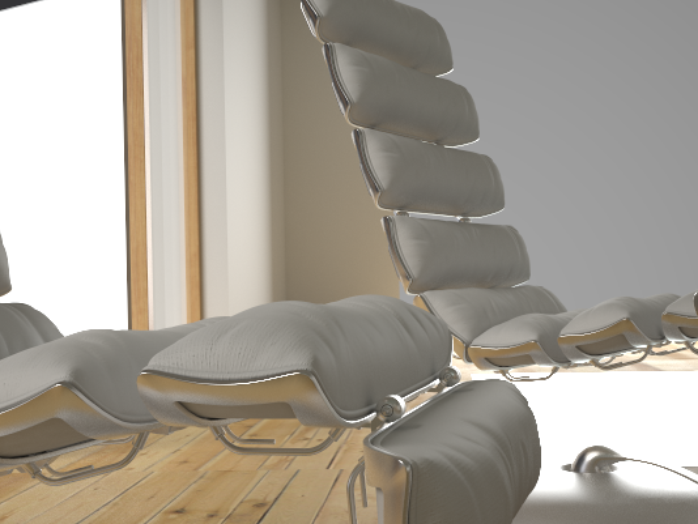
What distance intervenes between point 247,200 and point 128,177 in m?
1.80

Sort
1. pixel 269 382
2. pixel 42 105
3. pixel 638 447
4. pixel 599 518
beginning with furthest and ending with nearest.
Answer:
pixel 42 105, pixel 638 447, pixel 599 518, pixel 269 382

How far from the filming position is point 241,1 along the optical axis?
6.02 m

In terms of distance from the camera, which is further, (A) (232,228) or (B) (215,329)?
(A) (232,228)

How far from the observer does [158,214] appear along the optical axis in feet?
15.6

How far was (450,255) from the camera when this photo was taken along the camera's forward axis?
6.56 feet

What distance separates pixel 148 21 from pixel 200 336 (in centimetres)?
407

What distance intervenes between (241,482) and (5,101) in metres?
1.32

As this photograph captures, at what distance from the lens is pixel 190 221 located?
211 inches

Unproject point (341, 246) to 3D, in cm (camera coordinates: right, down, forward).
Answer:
(-4, -10, 754)

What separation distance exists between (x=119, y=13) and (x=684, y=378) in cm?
254

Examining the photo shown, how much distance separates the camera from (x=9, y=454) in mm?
856

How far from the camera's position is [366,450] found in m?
0.77

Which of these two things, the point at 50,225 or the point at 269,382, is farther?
the point at 50,225

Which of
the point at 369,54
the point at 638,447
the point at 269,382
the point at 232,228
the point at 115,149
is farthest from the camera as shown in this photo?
the point at 232,228

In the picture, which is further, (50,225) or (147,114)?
(147,114)

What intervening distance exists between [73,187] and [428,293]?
202 cm

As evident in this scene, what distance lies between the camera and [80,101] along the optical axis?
3.75 m

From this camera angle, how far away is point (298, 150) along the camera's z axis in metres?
7.57

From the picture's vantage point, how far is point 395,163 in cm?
197

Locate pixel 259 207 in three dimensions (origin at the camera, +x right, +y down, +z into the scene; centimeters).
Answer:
(-50, -30, 649)

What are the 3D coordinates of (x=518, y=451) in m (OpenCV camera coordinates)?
(0.15, 0.17, 1.00)

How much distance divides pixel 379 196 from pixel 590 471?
0.61 m
